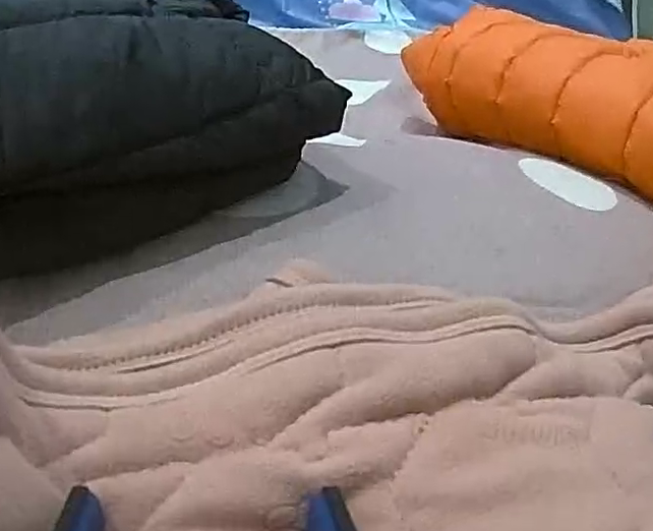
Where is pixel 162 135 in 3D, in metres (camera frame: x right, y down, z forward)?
(-0.062, -0.052, 0.235)

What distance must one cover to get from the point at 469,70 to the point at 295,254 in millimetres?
281

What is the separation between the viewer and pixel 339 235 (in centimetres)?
27.5

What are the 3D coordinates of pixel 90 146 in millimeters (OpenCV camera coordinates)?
(-83, -44, 211)

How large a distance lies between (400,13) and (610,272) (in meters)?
0.788

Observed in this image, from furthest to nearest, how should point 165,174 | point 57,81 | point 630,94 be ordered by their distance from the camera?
point 630,94
point 165,174
point 57,81

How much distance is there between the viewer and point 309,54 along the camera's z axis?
0.703 meters

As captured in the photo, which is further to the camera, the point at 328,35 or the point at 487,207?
the point at 328,35

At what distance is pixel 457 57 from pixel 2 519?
46.8 cm

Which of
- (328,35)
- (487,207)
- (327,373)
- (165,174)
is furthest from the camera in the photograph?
(328,35)

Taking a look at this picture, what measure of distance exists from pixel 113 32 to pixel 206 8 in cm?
7.9

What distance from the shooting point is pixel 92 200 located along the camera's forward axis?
0.220 metres

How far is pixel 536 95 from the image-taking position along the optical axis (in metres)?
0.416

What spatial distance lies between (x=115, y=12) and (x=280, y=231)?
0.124 m

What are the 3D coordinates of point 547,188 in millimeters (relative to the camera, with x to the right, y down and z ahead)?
(128, -46, 343)

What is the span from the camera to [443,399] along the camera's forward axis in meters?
0.149

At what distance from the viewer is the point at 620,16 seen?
1.101m

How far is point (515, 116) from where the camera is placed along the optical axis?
1.416 ft

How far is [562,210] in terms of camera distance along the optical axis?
0.320 metres

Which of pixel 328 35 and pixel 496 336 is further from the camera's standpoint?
pixel 328 35

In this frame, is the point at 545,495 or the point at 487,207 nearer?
the point at 545,495

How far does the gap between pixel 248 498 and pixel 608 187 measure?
33.3 cm

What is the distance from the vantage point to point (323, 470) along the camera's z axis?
127 millimetres
